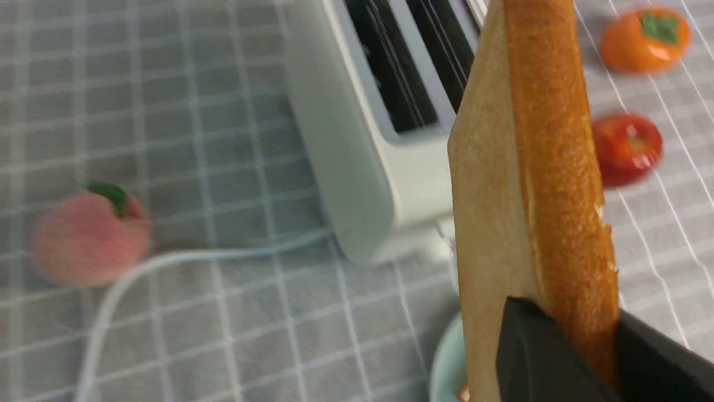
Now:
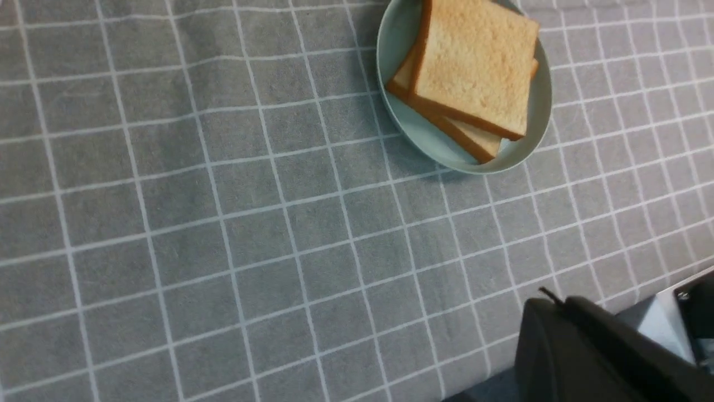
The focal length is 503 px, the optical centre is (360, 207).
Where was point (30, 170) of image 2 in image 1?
out of view
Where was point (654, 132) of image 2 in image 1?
out of view
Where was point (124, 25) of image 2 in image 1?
out of view
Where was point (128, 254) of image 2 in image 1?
out of view
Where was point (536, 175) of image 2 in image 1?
out of view
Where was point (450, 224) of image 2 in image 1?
out of view
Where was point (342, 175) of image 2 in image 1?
out of view
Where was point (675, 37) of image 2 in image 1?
out of view
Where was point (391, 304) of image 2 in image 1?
out of view
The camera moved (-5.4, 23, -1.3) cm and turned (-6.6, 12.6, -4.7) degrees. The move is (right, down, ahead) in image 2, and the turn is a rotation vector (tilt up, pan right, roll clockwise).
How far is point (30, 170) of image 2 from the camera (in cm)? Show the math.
Match in image 1: out of view, so can't triangulate
Depth by eye ≈ 31.5 cm
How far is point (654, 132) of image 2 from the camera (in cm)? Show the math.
Match in image 1: out of view, so can't triangulate
Depth by eye ≈ 60.3 cm
